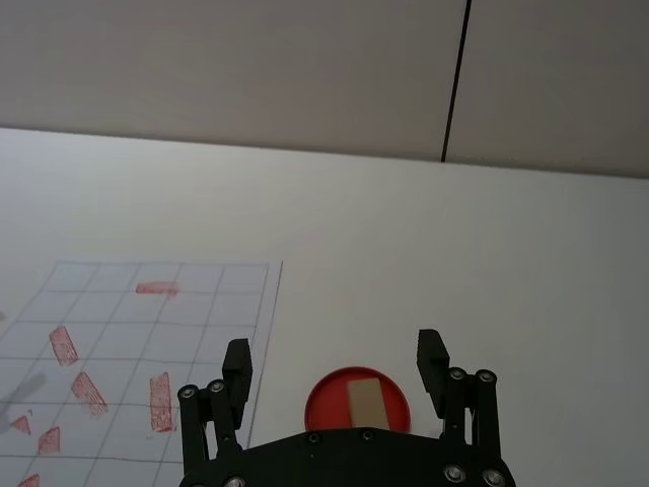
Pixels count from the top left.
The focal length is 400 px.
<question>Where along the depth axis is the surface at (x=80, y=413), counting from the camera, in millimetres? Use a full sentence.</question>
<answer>From the lens, the surface at (x=80, y=413) is about 255 mm away.</answer>
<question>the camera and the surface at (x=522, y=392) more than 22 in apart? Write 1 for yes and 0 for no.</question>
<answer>0</answer>
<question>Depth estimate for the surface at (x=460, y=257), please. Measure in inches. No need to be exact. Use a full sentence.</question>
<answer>In this image, the depth of the surface at (x=460, y=257) is roughly 14 in.</answer>
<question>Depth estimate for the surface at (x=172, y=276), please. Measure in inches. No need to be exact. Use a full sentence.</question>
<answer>The depth of the surface at (x=172, y=276) is 14 in.</answer>
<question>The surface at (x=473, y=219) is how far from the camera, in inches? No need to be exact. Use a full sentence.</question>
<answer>The camera is separated from the surface at (x=473, y=219) by 15 in.</answer>
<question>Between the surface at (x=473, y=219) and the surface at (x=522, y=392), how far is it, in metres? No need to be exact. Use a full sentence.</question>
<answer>The actual distance between the surface at (x=522, y=392) and the surface at (x=473, y=219) is close to 0.18 m.</answer>
